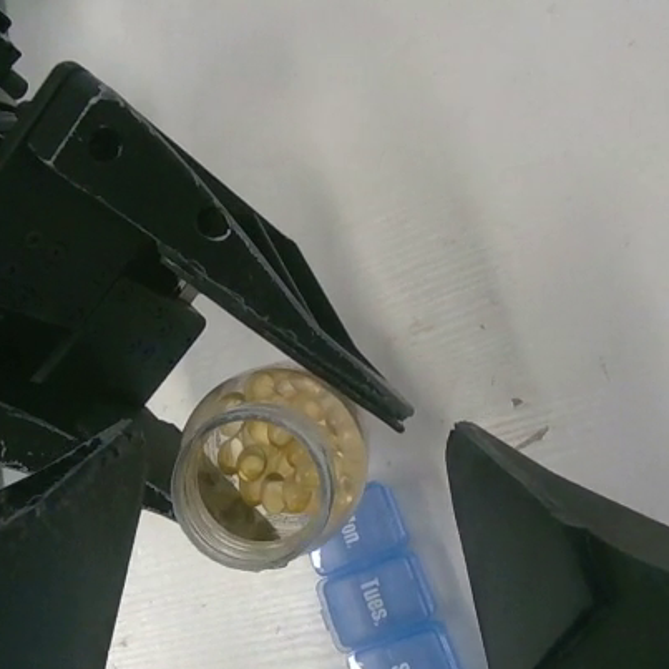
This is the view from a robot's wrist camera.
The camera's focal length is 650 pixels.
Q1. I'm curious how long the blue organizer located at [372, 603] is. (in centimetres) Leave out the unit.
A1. 4.1

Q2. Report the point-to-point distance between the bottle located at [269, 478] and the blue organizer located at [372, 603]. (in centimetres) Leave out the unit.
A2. 12.5

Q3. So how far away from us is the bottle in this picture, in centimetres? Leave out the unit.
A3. 14.9

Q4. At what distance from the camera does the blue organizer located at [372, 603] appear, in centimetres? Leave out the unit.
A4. 24.9

